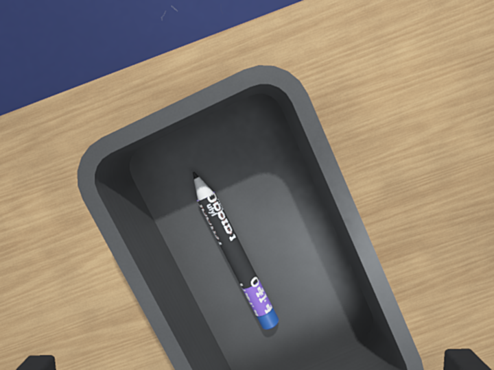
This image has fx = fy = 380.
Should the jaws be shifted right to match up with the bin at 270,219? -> Yes
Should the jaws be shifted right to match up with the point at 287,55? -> Yes
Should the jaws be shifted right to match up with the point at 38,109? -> No
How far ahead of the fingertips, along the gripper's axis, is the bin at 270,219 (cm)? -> Along where the gripper points, the separation between its tips and the bin at 270,219 is 10.7cm.
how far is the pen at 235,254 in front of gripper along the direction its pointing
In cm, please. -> In the gripper's forward direction, the gap from the tips to the pen at 235,254 measures 9.6cm.
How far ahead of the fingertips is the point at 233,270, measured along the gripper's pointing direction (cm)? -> Counting only the direction the gripper points, the point at 233,270 is ahead of the jaw tips by 9.9cm.
